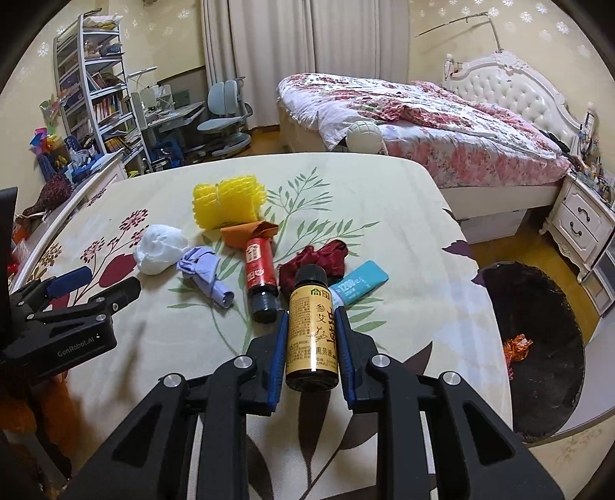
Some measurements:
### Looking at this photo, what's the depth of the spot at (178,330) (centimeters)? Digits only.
15.7

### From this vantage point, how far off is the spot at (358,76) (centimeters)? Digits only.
220.0

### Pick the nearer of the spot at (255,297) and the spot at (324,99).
spot at (255,297)

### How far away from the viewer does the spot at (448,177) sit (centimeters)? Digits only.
67.3

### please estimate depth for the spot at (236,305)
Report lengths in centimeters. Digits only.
17.3

